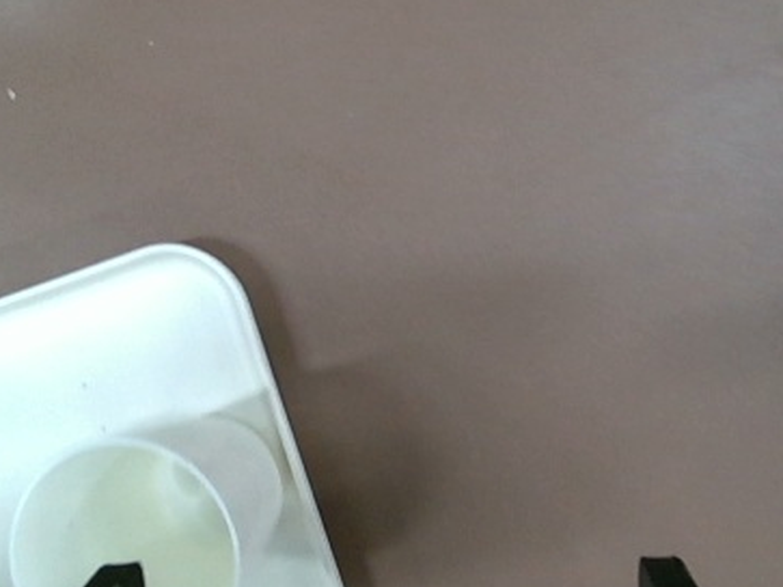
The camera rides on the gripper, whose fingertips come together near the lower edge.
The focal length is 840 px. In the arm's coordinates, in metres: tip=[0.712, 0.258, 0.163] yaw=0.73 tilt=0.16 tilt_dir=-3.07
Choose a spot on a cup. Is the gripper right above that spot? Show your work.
Cup: at (85, 519)
Where the gripper would land: (473, 410)
Error right in the image: about -0.149 m
Error up in the image: about -0.037 m
Image right, in the arm's axes = (cos(yaw), sin(yaw)) = (cos(0.73), sin(0.73)) = (0.745, 0.667)
Image up, in the arm's axes = (-sin(yaw), cos(yaw)) = (-0.667, 0.745)
Move = error right * image right + error up * image up = -0.149 * (0.745, 0.667) + (-0.037) * (-0.667, 0.745) = (-0.086, -0.127) m
New position = tip + move = (0.712, 0.258) + (-0.086, -0.127) = (0.626, 0.131) m
Distance to move = sqrt((-0.086)^2 + (-0.127)^2) = 0.153 m
Lined up (within 0.02 m)? 0.153 >= 0.02, so no
